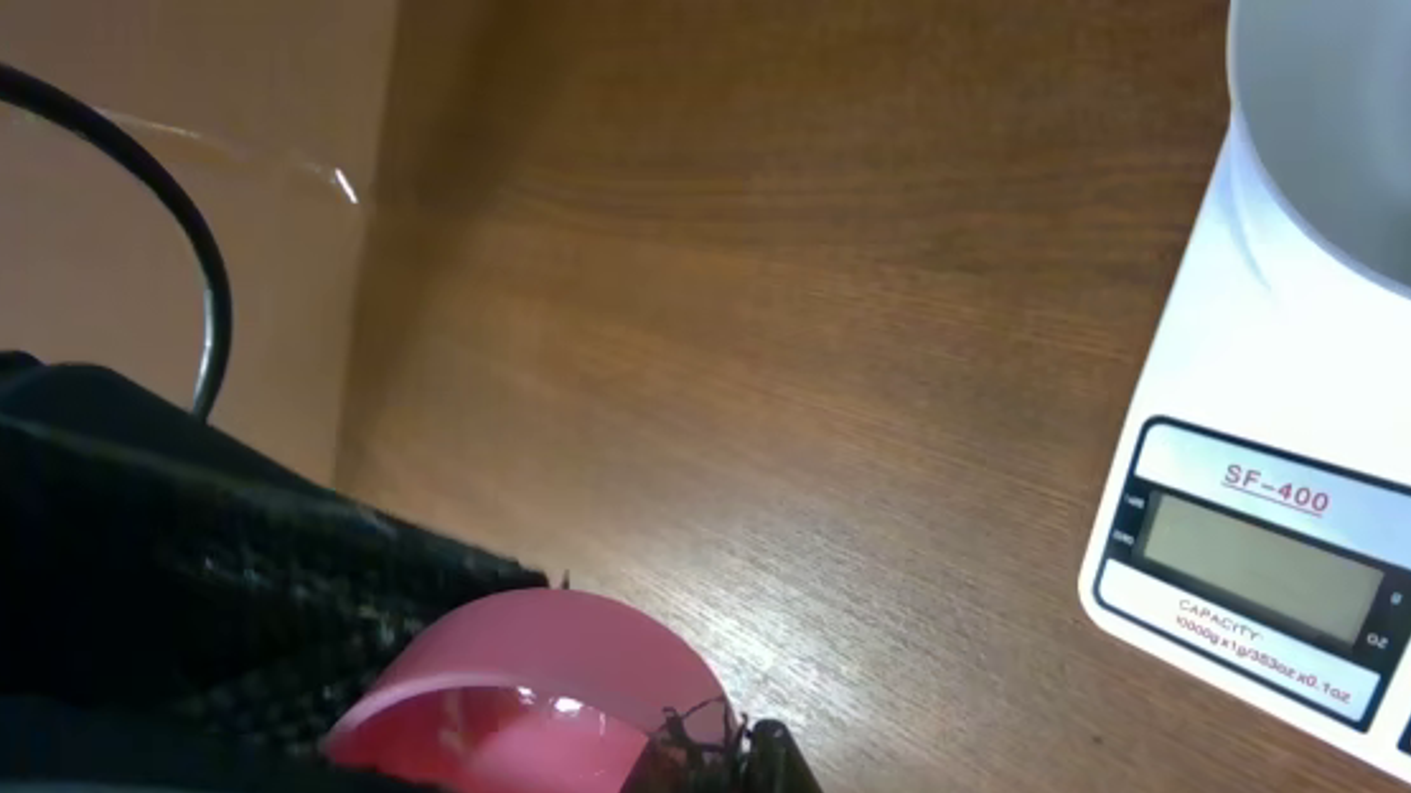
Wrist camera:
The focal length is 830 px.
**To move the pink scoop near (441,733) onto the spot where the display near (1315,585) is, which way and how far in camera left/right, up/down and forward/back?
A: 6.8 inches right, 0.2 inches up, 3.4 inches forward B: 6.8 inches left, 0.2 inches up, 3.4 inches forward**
A

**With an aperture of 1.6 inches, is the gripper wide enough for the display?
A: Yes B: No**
A

